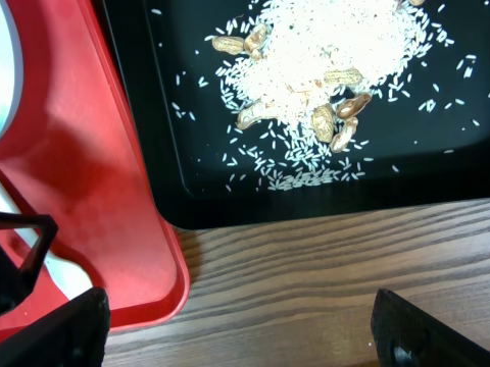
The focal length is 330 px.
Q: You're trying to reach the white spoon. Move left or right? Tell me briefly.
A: Hmm, left.
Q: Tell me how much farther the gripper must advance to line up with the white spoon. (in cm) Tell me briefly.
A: 15.7 cm from the fingertips.
